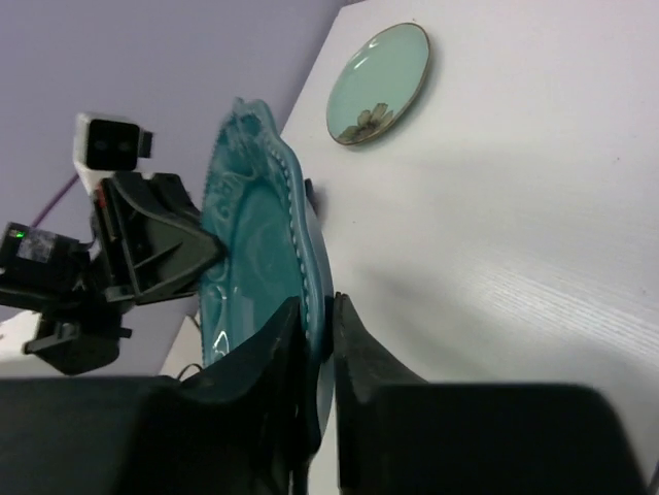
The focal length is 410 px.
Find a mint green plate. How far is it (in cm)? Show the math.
Pixel: (378, 83)
Opposite edges: (331, 136), (424, 32)
Size in pixels = sqrt((424 - 331)**2 + (136 - 32)**2) = 140 px
Real size ~ 19.4 cm
Distance = focal length * real size / size in pixels = 410 * 19.4 / 140 = 56.8 cm
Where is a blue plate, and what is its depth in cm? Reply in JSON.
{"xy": [257, 208], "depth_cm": 22.3}
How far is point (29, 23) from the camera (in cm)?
59.0
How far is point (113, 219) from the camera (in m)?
0.302
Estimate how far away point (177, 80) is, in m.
0.714
